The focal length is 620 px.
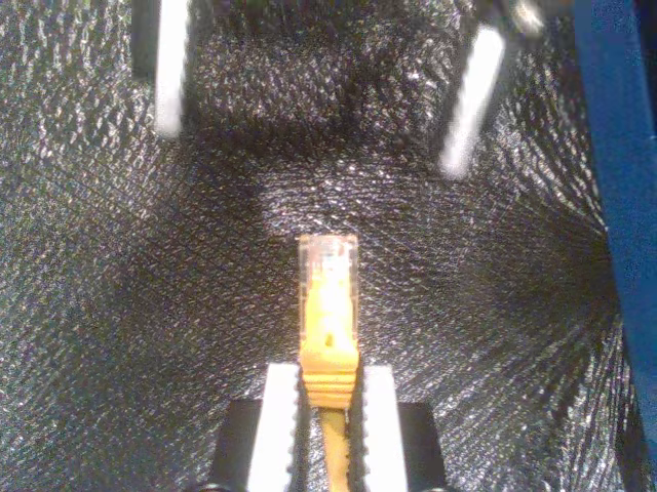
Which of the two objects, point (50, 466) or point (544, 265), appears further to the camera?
point (544, 265)

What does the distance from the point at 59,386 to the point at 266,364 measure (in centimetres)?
13.5

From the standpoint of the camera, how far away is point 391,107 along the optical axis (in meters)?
0.440

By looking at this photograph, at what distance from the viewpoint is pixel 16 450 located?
0.408m

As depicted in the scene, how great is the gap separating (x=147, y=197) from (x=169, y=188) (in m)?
0.016

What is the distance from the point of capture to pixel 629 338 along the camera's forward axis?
477 millimetres

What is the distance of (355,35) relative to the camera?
1.436 ft

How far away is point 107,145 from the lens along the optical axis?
1.369ft

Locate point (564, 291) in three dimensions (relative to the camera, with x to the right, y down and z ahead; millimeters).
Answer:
(164, 34, 452)

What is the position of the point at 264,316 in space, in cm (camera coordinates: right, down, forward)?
(-4.9, 5.0, 42.8)

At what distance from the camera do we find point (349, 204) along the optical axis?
1.432ft

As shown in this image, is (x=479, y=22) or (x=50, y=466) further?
(x=479, y=22)

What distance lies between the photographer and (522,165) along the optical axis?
0.452 metres

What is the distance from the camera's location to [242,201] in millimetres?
428

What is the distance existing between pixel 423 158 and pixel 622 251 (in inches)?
6.80

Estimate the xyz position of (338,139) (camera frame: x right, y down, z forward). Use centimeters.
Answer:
(0.2, -7.3, 43.6)

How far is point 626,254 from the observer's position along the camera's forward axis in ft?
1.587

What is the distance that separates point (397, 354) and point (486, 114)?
18.2 centimetres

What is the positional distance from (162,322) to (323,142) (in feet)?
0.539
